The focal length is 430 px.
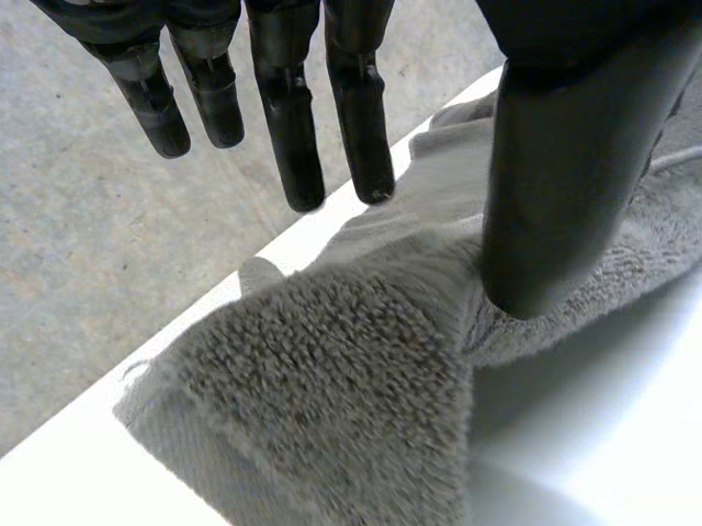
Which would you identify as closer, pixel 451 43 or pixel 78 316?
pixel 78 316

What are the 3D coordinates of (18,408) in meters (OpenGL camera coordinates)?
(-0.412, -0.175, -0.526)

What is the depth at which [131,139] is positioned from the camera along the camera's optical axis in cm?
58.8

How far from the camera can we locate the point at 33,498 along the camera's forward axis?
406mm

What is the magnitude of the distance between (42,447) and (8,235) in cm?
25.5

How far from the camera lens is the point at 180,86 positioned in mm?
620

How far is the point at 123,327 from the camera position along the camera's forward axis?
0.59 m

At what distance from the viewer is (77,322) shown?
1.833ft

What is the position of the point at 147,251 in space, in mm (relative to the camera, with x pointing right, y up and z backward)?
(-288, 21, -603)

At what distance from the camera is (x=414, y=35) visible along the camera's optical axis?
86.6 centimetres

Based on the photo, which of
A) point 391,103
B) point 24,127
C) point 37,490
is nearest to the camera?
point 37,490

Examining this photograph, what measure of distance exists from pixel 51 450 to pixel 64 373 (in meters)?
0.12

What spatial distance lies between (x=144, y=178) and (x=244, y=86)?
0.703ft

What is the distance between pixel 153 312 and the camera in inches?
23.98

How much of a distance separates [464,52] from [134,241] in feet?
2.59

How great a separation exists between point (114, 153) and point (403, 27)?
0.60m

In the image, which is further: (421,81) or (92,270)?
(421,81)

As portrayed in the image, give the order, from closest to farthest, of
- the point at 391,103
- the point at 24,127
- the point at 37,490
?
the point at 37,490 < the point at 24,127 < the point at 391,103

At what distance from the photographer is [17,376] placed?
1.724 ft

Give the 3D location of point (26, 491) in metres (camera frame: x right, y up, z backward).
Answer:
(-0.320, -0.222, -0.421)

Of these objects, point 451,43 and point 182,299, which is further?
point 451,43

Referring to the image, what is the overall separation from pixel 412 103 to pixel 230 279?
20.30 inches

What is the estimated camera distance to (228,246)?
0.67m
